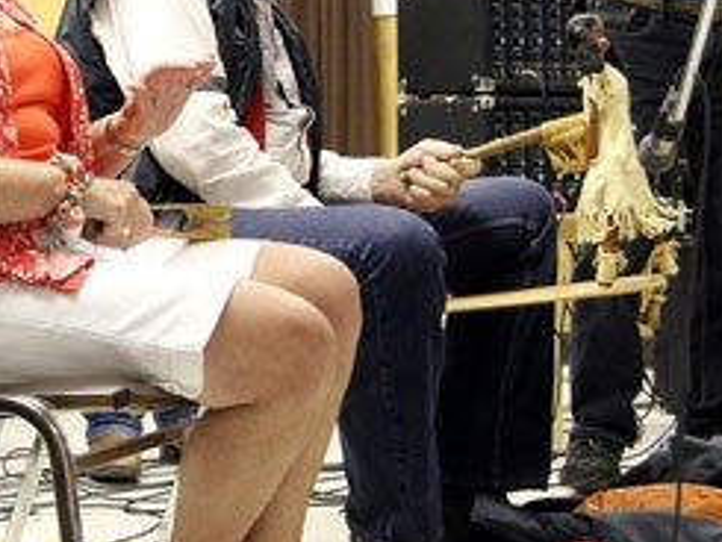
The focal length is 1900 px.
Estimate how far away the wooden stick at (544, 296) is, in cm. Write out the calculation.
Opposite edges: (444, 307), (667, 282)
Real span across the view ~ 28.4 cm
Span in the image = sqrt((667 - 444)**2 + (307 - 282)**2) = 224 px
Depth = focal length * real span / span in the image = 1900 * 28.4 / 224 = 240.9 cm
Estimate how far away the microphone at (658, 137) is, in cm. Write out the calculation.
Opposite edges: (671, 86), (658, 177)
Real span across the view ~ 10.1 cm
Span in the image = sqrt((671 - 658)**2 + (177 - 86)**2) = 92 px
Depth = focal length * real span / span in the image = 1900 * 10.1 / 92 = 208.6 cm
